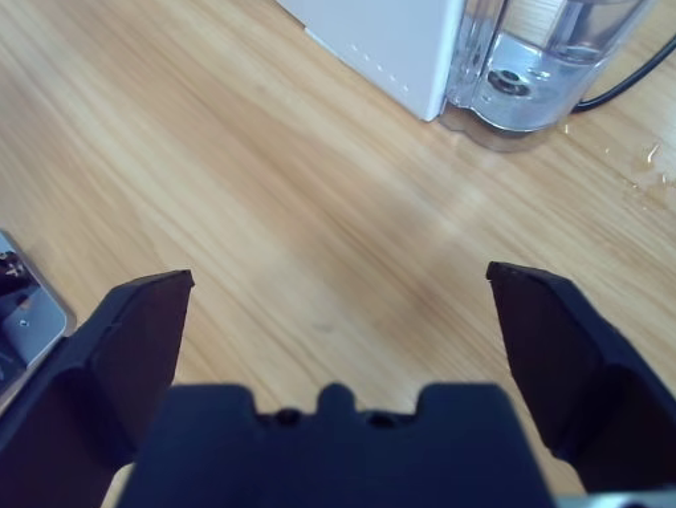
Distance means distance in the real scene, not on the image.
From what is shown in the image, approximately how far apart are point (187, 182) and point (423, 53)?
0.590 ft

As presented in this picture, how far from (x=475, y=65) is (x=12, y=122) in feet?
1.170

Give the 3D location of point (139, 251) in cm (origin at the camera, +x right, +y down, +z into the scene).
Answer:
(-14.2, -0.2, 28.3)

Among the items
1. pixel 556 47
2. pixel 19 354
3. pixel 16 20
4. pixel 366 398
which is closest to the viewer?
pixel 556 47

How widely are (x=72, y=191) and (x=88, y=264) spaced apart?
0.062 meters

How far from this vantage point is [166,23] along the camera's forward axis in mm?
337

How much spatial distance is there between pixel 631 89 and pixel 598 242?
4.45 inches

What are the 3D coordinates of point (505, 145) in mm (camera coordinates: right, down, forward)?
(110, -71, 268)

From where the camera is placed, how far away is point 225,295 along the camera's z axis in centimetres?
26.7

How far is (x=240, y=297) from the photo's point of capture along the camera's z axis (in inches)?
10.44

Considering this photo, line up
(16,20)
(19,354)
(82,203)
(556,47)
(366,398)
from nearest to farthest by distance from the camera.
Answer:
(556,47) → (366,398) → (19,354) → (82,203) → (16,20)

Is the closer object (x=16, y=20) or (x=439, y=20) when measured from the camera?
(x=439, y=20)

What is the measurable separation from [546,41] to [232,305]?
0.227 m

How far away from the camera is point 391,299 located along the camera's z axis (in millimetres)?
254

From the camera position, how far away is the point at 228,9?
0.334 m

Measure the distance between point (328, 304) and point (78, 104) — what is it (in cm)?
26.1

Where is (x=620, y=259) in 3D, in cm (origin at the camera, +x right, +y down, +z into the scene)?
(17.7, 0.3, 24.7)

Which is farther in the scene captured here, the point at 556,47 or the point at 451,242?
the point at 451,242

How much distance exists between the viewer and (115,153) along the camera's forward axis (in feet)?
1.010

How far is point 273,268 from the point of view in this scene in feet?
0.881

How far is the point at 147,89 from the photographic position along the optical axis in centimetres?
32.1

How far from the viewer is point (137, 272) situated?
0.912ft
